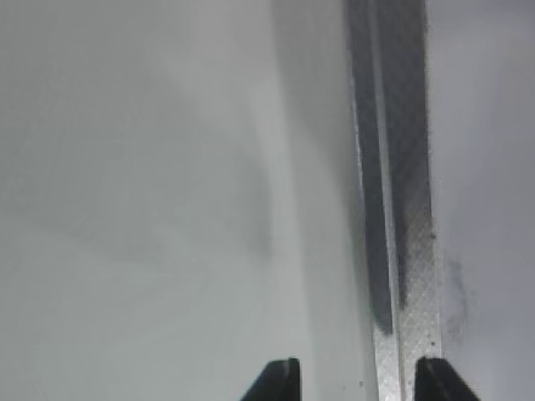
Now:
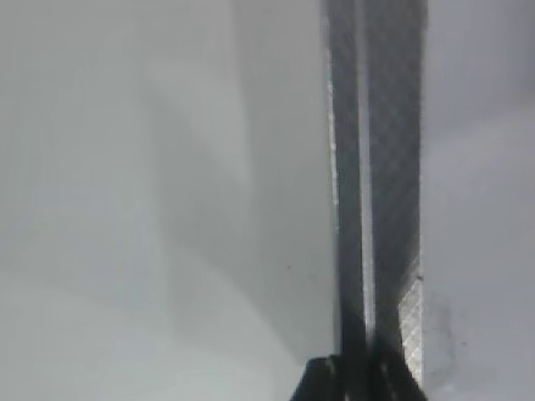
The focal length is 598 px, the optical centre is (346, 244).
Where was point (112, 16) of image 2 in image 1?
[184, 33]
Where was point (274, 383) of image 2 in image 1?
[314, 334]
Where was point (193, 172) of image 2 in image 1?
[246, 155]
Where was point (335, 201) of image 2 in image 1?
[361, 174]
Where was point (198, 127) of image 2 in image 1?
[250, 118]
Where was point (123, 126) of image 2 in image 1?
[191, 119]
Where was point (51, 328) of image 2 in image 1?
[132, 289]
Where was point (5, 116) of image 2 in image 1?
[100, 115]
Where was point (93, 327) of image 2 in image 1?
[165, 287]
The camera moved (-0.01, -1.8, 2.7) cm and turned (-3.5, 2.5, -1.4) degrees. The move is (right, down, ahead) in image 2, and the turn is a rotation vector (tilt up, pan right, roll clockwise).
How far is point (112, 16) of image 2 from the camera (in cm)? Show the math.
Same point in image 1: (184, 33)
Lens distortion: small
With the camera's turn undone = (184, 33) rotated by (3.5, -2.5, 1.4) degrees = (157, -17)
Disparity in x = 157 - 112 = 45 px
Pixels from centre = 157 - 346 = -189 px
Depth = (focal length * move right - pixels from centre * move ahead) / disparity = (598 * (-0.01) - (-189) * 2.7) / 45 = (-5.98 - (-510.3)) / 45 = 504.32 / 45 = 11.2 cm
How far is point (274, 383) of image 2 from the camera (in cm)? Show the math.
Same point in image 1: (314, 334)
Lens distortion: small
With the camera's turn undone = (314, 334) rotated by (3.5, -2.5, 1.4) degrees = (286, 296)
Disparity in y = 296 - 383 = -87 px
Pixels from centre = 296 - 244 = 52 px
Depth = (focal length * move down - pixels from centre * move ahead) / disparity = (598 * (-1.8) - 52 * 2.7) / (-87) = (-1076.4 - 140.4) / (-87) = -1216.8 / (-87) = 14.0 cm
